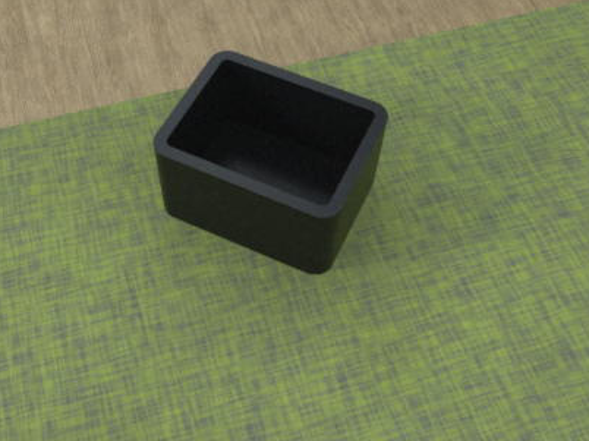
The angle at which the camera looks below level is 57 deg.
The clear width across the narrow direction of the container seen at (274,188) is 6.0 centimetres.
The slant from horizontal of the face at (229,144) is 0 deg.
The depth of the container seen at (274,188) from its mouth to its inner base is 4.4 centimetres.
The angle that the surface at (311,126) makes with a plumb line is 0 deg.
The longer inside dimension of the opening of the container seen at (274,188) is 8.1 centimetres.
